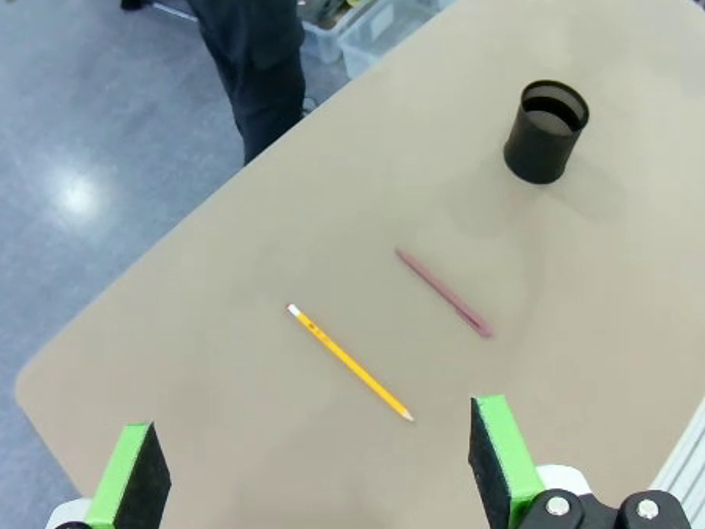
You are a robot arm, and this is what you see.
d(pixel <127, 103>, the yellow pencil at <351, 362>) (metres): 1.77
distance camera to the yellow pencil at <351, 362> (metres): 0.58
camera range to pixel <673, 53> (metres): 0.78
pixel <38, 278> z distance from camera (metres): 1.67
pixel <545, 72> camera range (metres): 0.75
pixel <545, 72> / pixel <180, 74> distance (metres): 1.64
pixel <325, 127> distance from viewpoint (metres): 0.72
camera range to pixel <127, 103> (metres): 1.97
